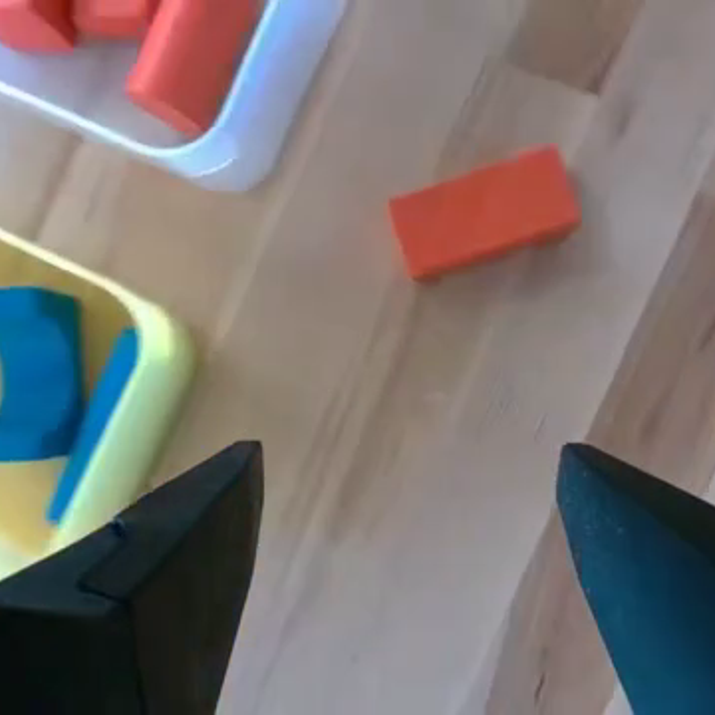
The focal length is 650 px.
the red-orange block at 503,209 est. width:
1.1 inches
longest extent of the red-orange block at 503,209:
2.4 inches
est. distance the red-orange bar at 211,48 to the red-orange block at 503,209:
4.3 inches
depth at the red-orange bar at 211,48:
8.2 inches
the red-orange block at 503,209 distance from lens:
8.5 inches
